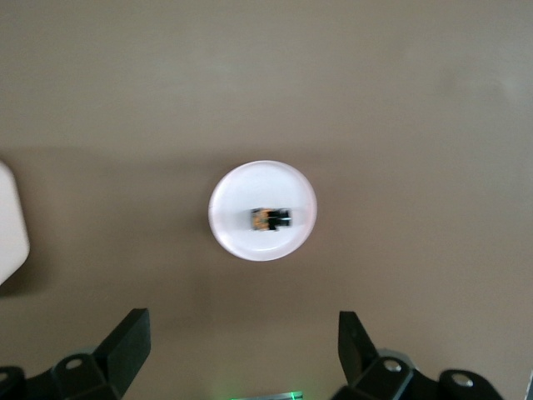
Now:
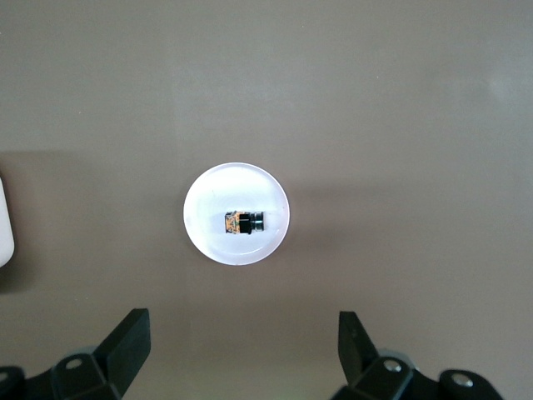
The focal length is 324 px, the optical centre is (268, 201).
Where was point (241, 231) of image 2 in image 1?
[269, 228]
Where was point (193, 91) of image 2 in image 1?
[220, 86]
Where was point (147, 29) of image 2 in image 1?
[173, 19]
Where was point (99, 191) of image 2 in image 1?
[120, 189]
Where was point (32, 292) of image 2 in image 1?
[48, 294]
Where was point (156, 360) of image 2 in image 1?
[178, 355]
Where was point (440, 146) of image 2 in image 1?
[456, 144]
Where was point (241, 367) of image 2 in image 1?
[262, 356]
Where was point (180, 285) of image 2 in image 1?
[203, 281]
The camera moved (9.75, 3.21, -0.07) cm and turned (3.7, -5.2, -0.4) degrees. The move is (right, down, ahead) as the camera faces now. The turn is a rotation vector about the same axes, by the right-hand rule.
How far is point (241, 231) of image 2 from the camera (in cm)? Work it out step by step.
Match in image 1: (269, 228)
Lens distortion: small
Corrected for the turn = (269, 228) rotated by (-3.7, 5.2, 0.4) degrees = (298, 250)
Disparity in x = 298 - 241 = 57 px
Pixels from centre = 298 - 268 = 30 px
Depth = (focal length * move right - pixels from centre * move ahead) / disparity = (324 * 9.75 - 30 * (-0.07)) / 57 = (3159 - (-2.1)) / 57 = 3161.1 / 57 = 55.5 cm
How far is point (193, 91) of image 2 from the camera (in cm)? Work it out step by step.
Match in image 1: (220, 86)
Lens distortion: small
Corrected for the turn = (220, 86) rotated by (-3.7, 5.2, 0.4) degrees = (251, 110)
Disparity in x = 251 - 193 = 58 px
Pixels from centre = 251 - 268 = -17 px
Depth = (focal length * move right - pixels from centre * move ahead) / disparity = (324 * 9.75 - (-17) * (-0.07)) / 58 = (3159 - 1.19) / 58 = 3157.81 / 58 = 54.4 cm
